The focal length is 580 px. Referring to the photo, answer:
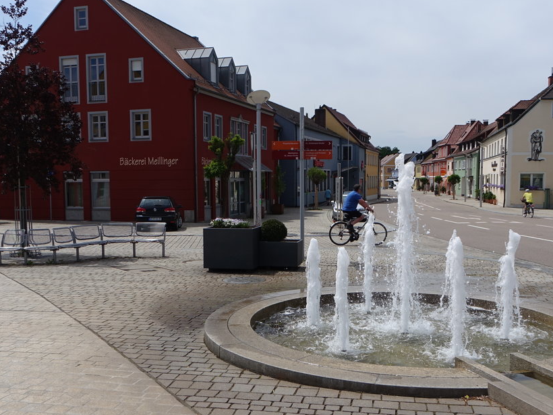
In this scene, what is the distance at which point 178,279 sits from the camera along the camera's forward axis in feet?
36.7

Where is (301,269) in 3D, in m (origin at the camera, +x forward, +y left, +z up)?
(12.24, -0.54, -1.33)

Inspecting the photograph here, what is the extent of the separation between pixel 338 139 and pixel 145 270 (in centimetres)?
5481

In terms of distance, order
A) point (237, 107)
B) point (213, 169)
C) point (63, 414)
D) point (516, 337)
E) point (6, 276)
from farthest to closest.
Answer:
point (237, 107) → point (213, 169) → point (6, 276) → point (516, 337) → point (63, 414)

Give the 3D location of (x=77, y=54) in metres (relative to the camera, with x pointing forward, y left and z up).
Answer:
(30.54, 10.57, 8.10)

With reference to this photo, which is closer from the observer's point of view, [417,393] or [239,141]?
[417,393]

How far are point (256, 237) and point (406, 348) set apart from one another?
6.10 m

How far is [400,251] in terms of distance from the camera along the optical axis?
8875 millimetres

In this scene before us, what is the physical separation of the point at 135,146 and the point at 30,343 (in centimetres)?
2445

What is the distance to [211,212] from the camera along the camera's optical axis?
101 feet

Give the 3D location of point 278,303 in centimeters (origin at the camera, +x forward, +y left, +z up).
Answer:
(801, -3, -134)

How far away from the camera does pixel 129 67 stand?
2976 cm

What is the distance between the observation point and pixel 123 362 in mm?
5752

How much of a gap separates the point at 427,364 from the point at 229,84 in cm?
3135

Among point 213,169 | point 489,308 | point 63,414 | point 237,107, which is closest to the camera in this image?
point 63,414

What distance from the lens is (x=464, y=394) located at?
4.67 meters

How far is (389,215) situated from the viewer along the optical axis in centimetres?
3780

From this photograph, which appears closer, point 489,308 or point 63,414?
point 63,414

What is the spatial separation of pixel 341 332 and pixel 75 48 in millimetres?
28467

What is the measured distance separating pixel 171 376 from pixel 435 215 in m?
34.7

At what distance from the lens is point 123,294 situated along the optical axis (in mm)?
9555

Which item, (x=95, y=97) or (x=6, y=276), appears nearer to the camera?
(x=6, y=276)

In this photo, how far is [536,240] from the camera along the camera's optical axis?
19461 millimetres
